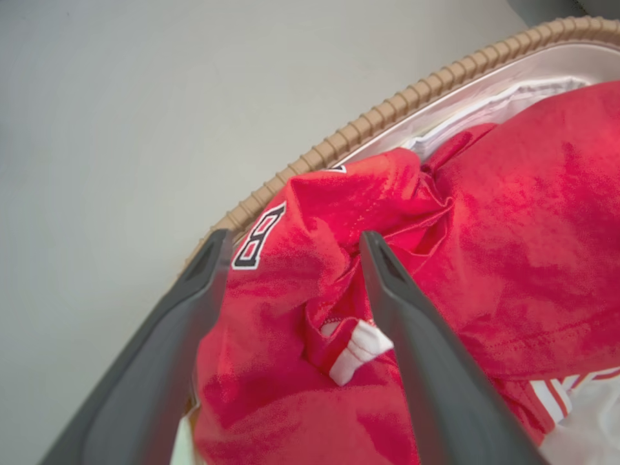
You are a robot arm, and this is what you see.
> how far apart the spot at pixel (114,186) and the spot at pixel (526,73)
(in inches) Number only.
12.9
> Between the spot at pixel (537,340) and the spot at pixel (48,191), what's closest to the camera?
spot at pixel (537,340)
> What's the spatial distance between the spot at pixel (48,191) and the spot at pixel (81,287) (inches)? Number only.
4.0
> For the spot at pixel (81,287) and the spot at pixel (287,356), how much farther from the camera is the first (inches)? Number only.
5.7
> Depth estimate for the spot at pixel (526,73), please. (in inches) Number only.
6.9
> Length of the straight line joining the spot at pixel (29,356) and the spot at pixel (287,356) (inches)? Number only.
11.1
